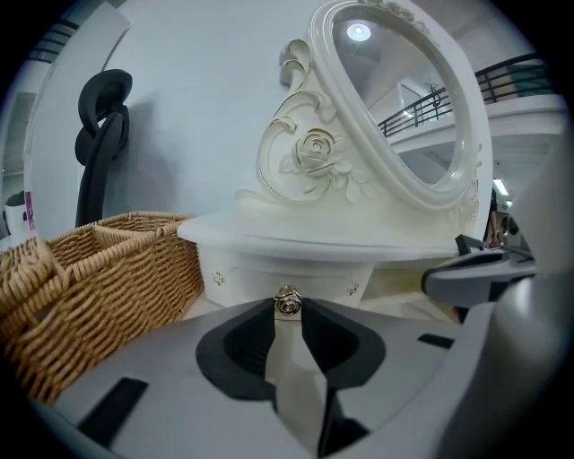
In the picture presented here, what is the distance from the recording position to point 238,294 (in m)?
0.127

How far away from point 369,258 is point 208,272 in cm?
13.7

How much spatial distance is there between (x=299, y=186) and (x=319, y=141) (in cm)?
7.4

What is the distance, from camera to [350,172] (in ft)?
0.647

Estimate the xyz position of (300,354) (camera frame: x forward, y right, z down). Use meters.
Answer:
(0.093, 0.012, 0.108)

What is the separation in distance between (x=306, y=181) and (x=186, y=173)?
0.786 feet

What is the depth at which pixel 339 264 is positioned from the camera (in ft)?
0.350

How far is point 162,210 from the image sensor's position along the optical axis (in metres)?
0.246

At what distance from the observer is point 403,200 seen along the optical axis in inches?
8.06

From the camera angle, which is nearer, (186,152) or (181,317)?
(181,317)

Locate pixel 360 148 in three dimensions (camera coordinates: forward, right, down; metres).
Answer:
(0.181, 0.119, -0.132)

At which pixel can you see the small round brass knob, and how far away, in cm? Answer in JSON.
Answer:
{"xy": [287, 302], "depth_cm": 10.5}

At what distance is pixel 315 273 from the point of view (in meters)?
0.119

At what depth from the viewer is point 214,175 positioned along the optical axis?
0.232 meters

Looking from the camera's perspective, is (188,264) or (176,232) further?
(188,264)

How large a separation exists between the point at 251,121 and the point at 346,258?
0.888ft

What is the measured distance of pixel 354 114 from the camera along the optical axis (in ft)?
0.519
